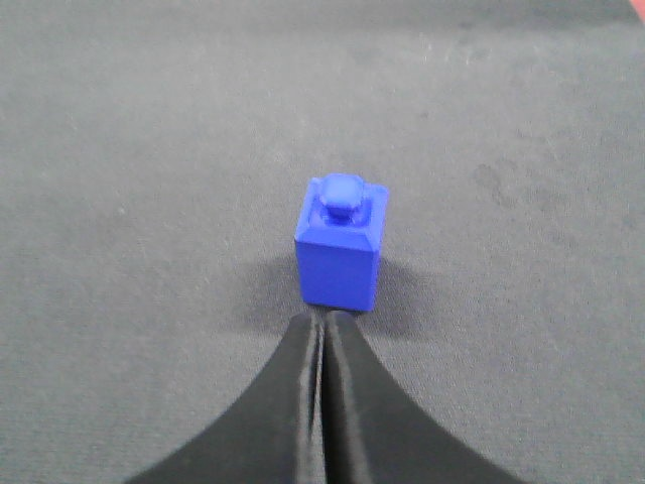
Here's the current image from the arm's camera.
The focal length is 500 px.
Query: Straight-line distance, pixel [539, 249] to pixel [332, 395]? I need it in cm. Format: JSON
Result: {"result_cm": 28.3}
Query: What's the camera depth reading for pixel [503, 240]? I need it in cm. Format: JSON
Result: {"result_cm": 34.4}
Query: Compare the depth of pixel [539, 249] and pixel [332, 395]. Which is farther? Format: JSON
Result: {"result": "pixel [539, 249]"}
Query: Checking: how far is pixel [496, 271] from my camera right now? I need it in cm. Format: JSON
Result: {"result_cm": 32.8}
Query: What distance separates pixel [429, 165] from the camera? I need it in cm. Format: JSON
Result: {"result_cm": 39.1}
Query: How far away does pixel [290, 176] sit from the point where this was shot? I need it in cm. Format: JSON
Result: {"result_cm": 38.7}
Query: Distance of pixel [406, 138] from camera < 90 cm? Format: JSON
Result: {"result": true}
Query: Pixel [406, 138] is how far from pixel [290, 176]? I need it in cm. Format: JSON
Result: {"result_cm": 10.3}
